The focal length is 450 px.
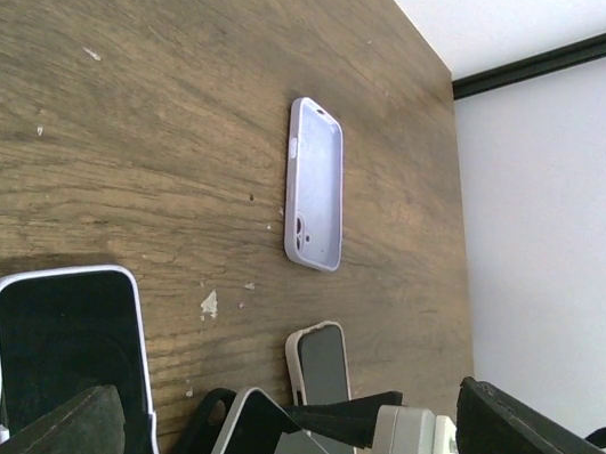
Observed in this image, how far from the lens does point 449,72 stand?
0.866 metres

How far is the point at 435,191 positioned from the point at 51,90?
0.589m

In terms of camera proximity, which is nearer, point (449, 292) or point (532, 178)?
point (449, 292)

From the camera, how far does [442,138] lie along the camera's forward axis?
0.774m

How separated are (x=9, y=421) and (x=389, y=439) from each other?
16.4cm

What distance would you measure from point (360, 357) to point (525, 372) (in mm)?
465

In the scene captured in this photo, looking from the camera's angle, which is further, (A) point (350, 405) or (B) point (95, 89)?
(A) point (350, 405)

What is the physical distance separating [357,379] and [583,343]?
492 millimetres

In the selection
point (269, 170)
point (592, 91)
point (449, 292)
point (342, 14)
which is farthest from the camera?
point (592, 91)

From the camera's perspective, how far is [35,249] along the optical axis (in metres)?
0.211

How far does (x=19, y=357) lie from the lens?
0.188 m

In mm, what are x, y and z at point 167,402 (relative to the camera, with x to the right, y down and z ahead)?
(-81, 105, 260)

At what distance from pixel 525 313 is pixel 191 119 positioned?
0.702 meters

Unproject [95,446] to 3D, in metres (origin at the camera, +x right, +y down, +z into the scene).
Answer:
(-0.038, 0.041, 0.079)

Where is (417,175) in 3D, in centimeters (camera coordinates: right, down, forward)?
(16.4, -7.4, 65.3)

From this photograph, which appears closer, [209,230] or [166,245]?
[166,245]

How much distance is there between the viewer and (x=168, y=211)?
0.920 feet

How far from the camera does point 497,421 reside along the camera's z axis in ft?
0.250

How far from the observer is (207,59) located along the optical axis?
12.95 inches

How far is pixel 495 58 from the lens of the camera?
83.6 centimetres

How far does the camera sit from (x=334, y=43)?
1.637 ft

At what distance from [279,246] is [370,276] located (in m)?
0.162

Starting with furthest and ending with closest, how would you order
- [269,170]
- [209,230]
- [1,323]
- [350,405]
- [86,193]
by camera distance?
[269,170], [209,230], [350,405], [86,193], [1,323]
